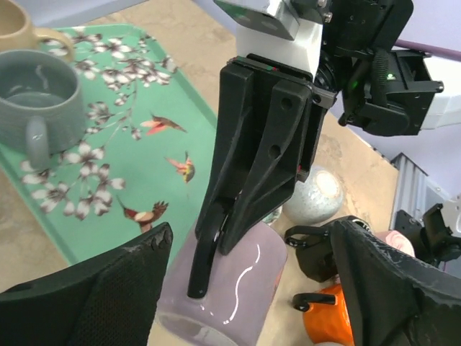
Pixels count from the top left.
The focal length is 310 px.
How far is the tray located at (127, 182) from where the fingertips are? Distance is 34.1 centimeters.
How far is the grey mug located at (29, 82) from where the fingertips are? Distance is 39.4 centimeters.
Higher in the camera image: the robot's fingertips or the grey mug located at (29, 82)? In the camera image, the grey mug located at (29, 82) appears higher than the robot's fingertips.
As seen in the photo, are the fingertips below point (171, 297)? No.
